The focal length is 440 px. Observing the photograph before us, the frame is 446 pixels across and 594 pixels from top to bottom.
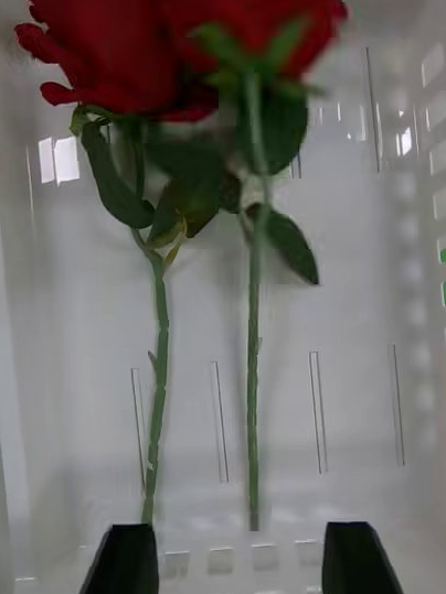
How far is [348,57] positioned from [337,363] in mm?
182

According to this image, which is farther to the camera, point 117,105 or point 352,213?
point 352,213

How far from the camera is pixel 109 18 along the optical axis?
0.193 metres

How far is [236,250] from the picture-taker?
0.261 metres

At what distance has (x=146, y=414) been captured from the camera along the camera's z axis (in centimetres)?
25.6

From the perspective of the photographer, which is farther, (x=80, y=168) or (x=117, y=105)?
(x=80, y=168)

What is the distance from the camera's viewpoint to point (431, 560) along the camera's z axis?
0.707 ft

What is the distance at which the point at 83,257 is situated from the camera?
26.1cm

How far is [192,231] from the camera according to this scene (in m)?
0.250

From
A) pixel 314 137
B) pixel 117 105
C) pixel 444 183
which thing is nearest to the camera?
pixel 117 105

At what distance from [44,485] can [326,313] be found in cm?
19.0

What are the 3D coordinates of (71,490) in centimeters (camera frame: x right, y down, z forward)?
(-9.2, 11.7, 25.6)

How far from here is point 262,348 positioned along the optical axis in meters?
0.258

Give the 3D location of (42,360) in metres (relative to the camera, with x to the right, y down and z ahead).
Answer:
(-0.106, 0.038, 0.255)

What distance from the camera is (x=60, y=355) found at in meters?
0.258

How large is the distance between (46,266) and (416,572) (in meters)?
0.263

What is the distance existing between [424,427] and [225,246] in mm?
160

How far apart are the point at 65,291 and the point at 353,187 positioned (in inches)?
7.17

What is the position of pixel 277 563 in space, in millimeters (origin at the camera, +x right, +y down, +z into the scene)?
(30, 147, 229)

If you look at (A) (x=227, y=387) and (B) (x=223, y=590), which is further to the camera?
(A) (x=227, y=387)

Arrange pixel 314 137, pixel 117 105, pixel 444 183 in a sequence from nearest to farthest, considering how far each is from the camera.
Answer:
pixel 117 105 < pixel 444 183 < pixel 314 137

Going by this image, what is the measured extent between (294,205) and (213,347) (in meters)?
0.098

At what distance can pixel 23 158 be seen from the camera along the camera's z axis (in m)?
0.262
